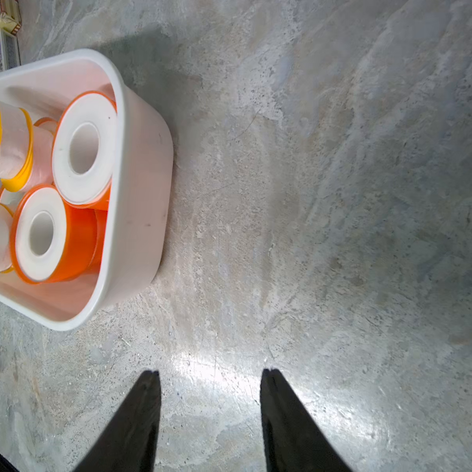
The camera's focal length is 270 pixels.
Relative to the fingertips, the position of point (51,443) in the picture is lower.
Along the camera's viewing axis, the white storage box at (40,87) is 0.20 m out.
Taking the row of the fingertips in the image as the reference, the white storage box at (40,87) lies above it.
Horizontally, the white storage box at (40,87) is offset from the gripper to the left.
